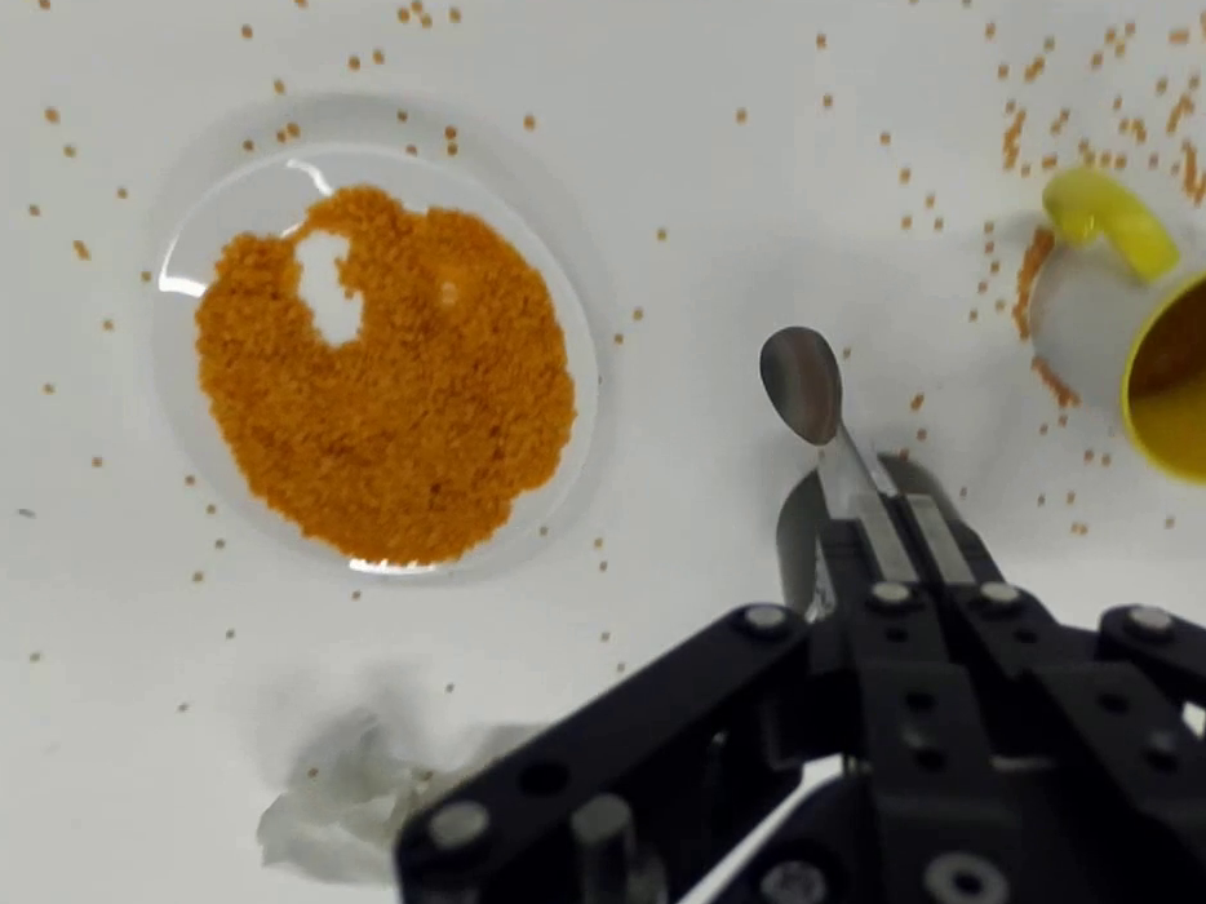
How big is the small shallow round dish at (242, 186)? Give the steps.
True size ≈ 20.8 cm
Edges: (374, 97), (374, 574)
Size in the image = 574 − 97 = 477 px
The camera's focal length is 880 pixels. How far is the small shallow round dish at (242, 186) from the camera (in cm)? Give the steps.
Depth = focal length × true size / size in the image = 880 × 20.8 / 477 = 38.4 cm
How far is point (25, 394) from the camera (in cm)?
39.4
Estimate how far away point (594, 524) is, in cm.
42.3
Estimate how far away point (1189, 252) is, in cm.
31.4
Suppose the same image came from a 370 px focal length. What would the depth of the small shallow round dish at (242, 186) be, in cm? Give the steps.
Depth = focal length × true size / size in the image = 370 × 20.8 / 477 = 16.1 cm
